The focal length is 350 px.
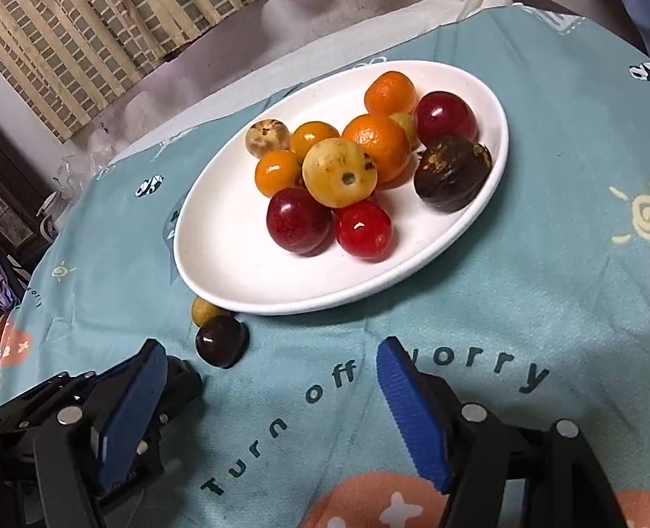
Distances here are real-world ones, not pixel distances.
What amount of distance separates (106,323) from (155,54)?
2.649 ft

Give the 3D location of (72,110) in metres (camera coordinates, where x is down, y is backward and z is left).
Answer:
(-0.540, -0.903, 0.858)

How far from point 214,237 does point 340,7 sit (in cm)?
89.0

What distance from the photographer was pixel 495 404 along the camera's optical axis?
0.122 metres

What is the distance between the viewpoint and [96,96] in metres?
0.932

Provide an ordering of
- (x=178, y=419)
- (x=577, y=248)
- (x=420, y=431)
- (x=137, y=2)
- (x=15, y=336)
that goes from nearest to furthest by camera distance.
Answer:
1. (x=420, y=431)
2. (x=577, y=248)
3. (x=178, y=419)
4. (x=15, y=336)
5. (x=137, y=2)

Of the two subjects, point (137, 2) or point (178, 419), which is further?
point (137, 2)

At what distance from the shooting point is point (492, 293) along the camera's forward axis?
0.152 meters

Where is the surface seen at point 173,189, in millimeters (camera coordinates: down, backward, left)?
(-91, -394, 183)

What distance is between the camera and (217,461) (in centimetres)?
16.1

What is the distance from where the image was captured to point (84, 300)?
1.106 feet

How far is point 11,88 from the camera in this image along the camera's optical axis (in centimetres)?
88.5

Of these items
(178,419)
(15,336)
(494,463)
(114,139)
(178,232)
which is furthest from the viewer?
(114,139)

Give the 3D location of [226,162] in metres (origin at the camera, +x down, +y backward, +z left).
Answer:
(-0.097, -0.314, 0.092)

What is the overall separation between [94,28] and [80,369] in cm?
99.1

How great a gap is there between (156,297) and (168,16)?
826mm

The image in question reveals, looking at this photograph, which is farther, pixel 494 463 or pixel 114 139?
pixel 114 139

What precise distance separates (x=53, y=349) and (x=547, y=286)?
0.440m

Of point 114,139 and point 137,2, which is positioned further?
point 114,139

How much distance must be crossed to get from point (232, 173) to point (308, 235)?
0.494ft

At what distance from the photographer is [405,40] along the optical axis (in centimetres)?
35.9

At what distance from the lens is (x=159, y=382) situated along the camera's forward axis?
9.6 cm

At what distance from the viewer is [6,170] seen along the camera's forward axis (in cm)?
102.8
